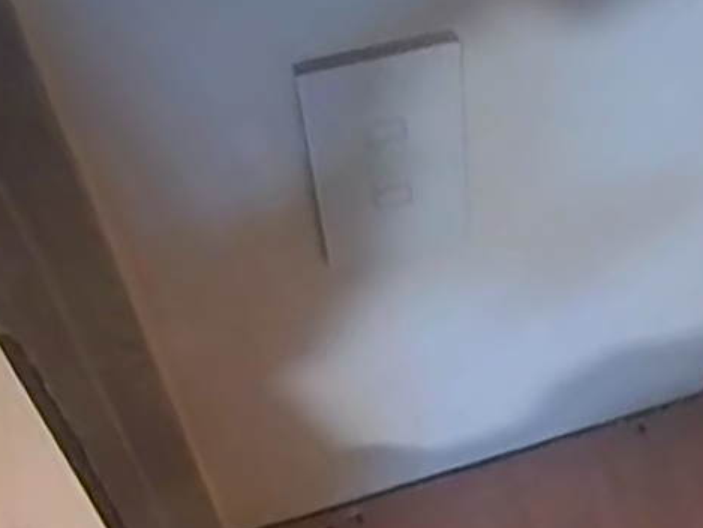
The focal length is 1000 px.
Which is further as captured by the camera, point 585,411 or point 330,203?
point 585,411

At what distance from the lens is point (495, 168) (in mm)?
482

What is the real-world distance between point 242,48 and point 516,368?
0.25 meters

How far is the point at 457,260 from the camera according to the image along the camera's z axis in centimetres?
52.3

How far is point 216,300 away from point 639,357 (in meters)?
0.28

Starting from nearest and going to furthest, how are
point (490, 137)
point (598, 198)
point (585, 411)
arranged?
point (490, 137) < point (598, 198) < point (585, 411)

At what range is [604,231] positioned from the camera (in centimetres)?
54.6

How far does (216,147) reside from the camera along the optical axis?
2.018 feet

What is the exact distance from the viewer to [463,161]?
0.47m

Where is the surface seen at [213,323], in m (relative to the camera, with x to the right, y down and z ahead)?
(-0.071, 0.031, 0.535)

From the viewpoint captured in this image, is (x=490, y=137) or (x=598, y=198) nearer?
(x=490, y=137)

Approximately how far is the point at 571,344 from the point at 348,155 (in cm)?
22.8

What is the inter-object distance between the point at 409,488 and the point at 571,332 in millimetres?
173

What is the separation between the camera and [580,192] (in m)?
0.52

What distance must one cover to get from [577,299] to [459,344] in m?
0.07

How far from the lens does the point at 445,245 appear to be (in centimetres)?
51.2

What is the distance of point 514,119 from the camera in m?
0.47

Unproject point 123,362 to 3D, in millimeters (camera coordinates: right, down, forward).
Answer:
(-113, 49, 519)

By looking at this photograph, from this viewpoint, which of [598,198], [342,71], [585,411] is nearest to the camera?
[342,71]

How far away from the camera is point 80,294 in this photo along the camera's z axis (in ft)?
1.60

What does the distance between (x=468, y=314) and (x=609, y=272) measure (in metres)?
0.09

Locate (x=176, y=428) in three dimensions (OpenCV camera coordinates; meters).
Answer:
(-0.097, 0.091, 0.577)

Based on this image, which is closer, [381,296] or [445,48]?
[445,48]
